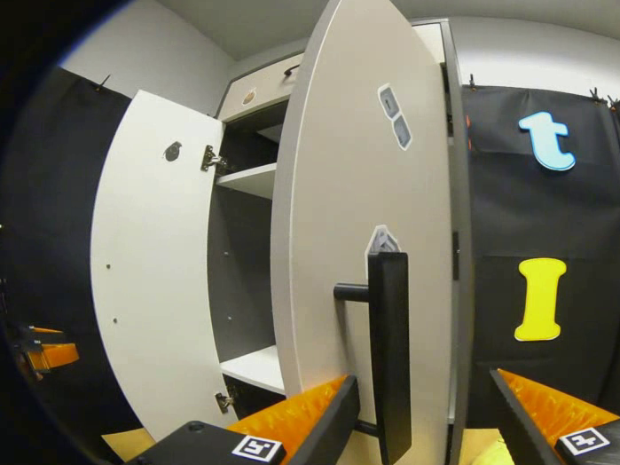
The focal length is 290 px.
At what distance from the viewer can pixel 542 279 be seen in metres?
0.633

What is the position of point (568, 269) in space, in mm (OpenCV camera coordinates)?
(773, 122, 588)

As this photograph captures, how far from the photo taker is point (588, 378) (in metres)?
0.474

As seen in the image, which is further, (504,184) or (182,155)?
(504,184)

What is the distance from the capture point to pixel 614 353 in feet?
1.427

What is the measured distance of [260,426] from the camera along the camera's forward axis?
90 millimetres

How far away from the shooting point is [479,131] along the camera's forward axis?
2.627 feet

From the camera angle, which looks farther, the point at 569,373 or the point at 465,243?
the point at 569,373

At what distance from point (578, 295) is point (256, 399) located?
3.316ft

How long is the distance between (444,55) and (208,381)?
2.626ft

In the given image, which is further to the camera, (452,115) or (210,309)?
(210,309)

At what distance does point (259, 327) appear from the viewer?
67.3cm

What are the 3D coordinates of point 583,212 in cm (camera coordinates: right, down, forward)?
(83.3, -9.4, 57.9)

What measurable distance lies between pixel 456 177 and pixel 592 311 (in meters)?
0.805

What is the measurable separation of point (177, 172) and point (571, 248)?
1.074 m

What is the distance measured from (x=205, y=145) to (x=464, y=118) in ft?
1.647

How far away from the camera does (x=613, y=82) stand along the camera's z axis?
0.532m

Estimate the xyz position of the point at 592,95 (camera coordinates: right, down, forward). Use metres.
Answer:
(1.033, -0.700, 0.578)

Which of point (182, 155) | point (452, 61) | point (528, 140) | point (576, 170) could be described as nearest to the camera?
point (452, 61)

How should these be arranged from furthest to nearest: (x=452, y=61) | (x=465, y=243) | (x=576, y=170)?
(x=576, y=170), (x=452, y=61), (x=465, y=243)

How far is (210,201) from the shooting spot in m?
0.591

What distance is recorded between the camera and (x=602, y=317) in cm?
49.2

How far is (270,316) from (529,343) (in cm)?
79.5
